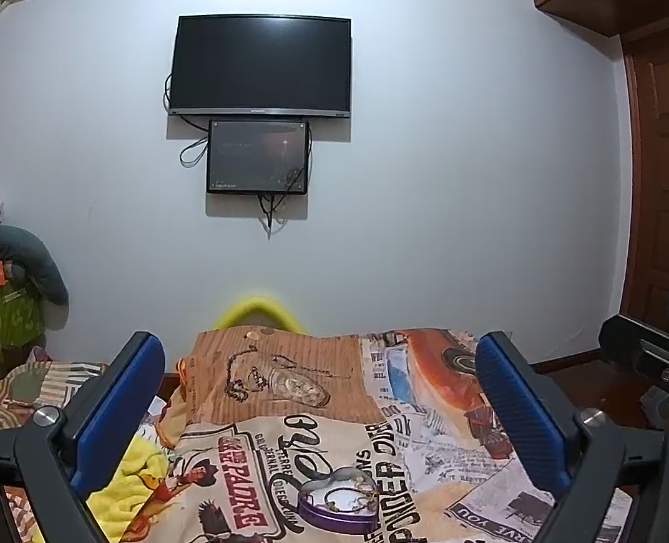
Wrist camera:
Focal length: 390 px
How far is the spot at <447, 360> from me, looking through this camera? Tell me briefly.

Relative to the camera, the spot at <447, 360> sits at a depth of 90.5cm.

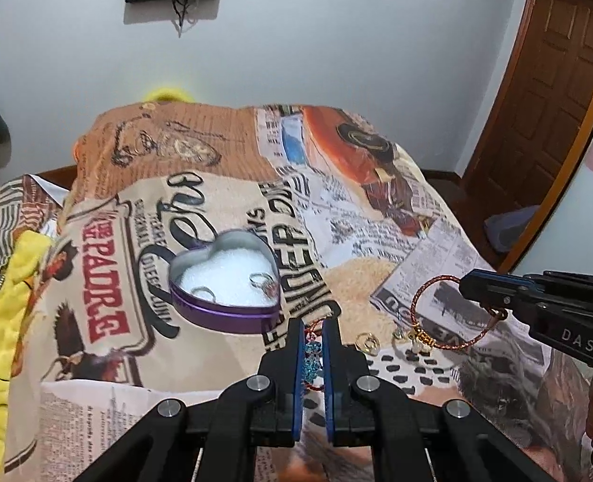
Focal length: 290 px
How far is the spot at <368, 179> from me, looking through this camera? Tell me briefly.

Relative to the camera, the spot at <368, 179> sits at a depth of 61.7cm.

